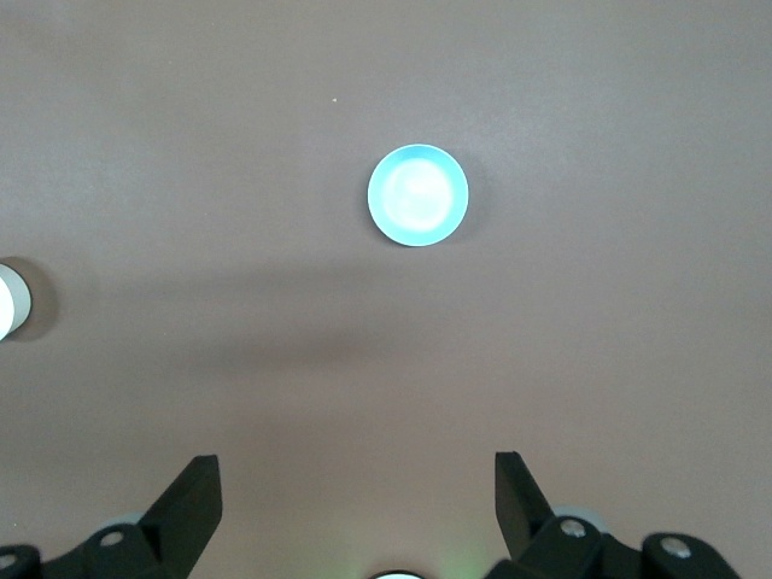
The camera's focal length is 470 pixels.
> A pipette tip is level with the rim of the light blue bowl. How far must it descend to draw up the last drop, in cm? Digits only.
2.3
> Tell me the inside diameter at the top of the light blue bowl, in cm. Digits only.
11.3
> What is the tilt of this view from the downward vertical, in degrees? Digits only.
11
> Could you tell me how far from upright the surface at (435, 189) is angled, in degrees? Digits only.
88
